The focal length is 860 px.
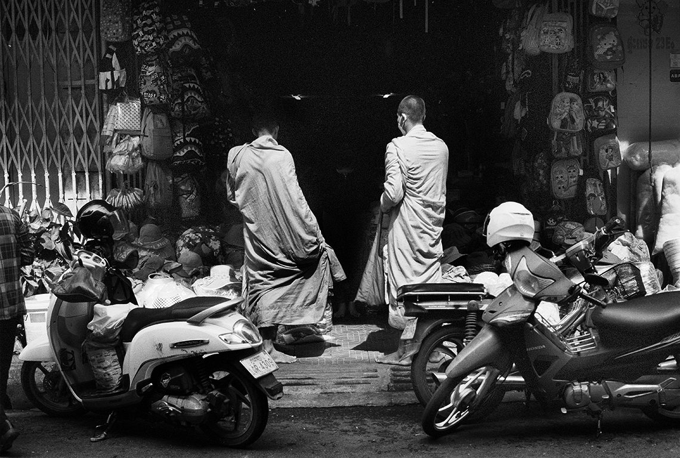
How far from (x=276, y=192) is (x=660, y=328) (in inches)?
119

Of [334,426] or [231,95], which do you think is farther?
[231,95]

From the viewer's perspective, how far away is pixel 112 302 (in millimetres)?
5336

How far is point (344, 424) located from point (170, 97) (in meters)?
3.82

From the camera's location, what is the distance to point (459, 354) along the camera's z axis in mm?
4918

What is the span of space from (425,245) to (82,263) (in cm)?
264

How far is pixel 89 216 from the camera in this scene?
515cm

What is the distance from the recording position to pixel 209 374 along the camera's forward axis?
4918mm

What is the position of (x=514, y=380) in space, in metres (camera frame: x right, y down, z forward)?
(1.01, 0.88, 5.01)

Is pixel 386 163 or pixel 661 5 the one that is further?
pixel 661 5

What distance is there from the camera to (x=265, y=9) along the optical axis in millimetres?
9281

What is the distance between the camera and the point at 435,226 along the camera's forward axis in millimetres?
6637

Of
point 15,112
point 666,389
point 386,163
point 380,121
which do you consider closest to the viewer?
point 666,389

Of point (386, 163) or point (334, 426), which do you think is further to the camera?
point (386, 163)

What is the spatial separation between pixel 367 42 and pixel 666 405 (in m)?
5.97

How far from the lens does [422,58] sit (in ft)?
32.4

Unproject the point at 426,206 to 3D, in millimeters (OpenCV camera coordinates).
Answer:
(663, -175, 6590)

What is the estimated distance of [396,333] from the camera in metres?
7.49

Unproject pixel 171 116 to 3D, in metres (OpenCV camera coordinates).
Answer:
(-1.58, -1.05, 8.09)

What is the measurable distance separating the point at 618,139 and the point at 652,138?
43 centimetres

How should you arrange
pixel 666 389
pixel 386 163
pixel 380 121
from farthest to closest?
pixel 380 121, pixel 386 163, pixel 666 389

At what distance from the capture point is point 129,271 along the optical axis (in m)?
7.64

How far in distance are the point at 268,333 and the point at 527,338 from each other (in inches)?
95.8
